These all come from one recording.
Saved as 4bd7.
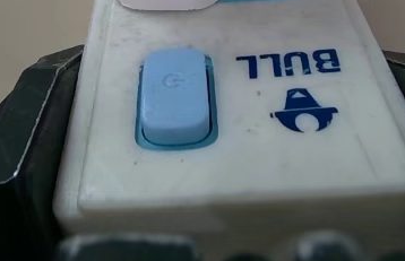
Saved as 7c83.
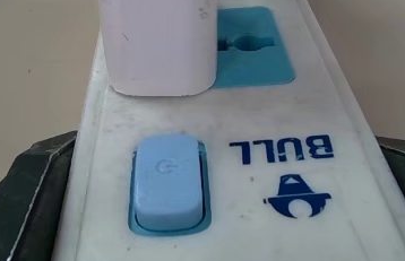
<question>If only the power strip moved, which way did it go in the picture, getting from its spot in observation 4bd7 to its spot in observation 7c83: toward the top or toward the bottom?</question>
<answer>Toward the bottom.</answer>
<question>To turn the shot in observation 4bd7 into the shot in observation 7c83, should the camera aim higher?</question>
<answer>Yes.</answer>
